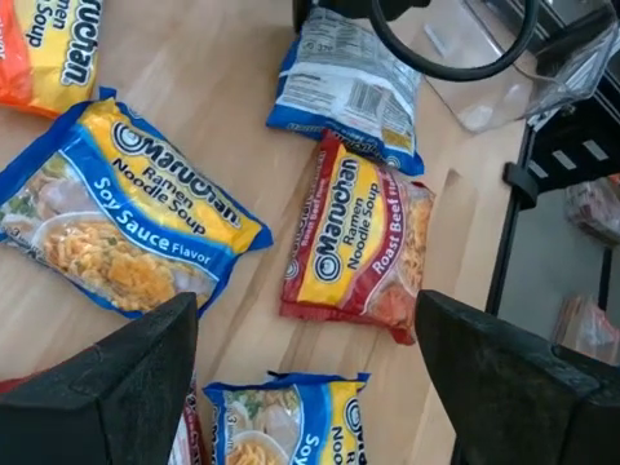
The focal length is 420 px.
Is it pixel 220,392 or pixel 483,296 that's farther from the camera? pixel 483,296
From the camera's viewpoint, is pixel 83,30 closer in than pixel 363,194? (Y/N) Y
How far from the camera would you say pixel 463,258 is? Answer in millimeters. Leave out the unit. 422
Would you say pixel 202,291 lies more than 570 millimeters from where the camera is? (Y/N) N
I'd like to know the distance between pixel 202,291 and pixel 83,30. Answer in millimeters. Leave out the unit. 174
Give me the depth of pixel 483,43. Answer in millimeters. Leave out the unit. 516
